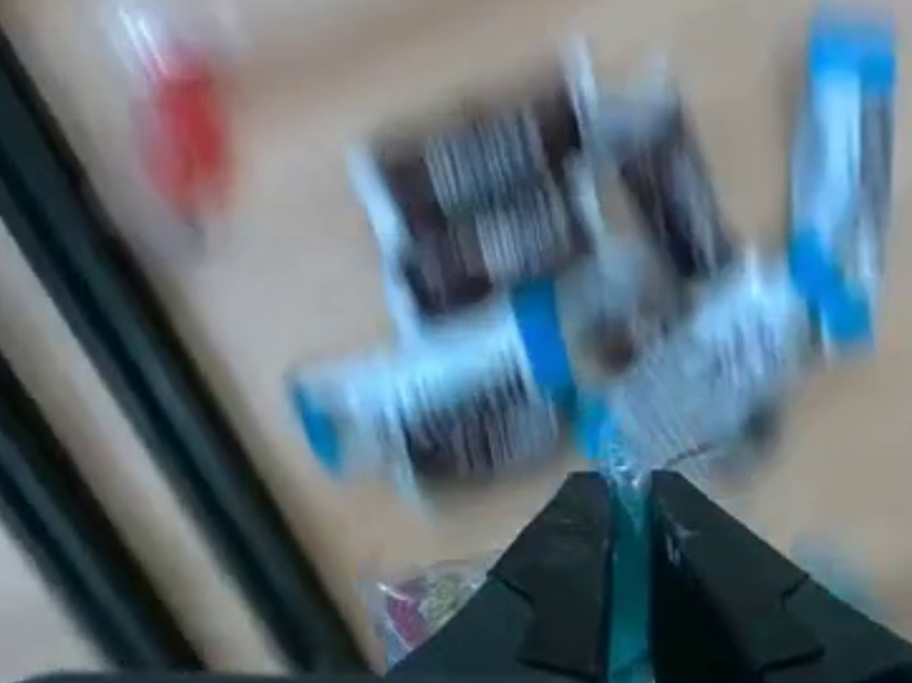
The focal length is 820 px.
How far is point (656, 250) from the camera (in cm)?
25.4
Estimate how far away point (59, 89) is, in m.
0.24
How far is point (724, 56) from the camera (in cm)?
24.8
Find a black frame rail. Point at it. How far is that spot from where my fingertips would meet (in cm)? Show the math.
Where the fingertips would meet: at (628, 518), depth ≈ 11.0 cm
Black frame rail: at (89, 296), depth ≈ 24.4 cm
Ahead = object depth - fingertip depth = 24.4 - 11.0 = 13.4 cm
Right of the fingertips ≈ -15.0 cm
Down from the fingertips ≈ -4.3 cm
Straight-line distance = √(ahead² + right² + down²) = √(13.4² + (-15.0)² + (-4.3)²) = 20.6 cm
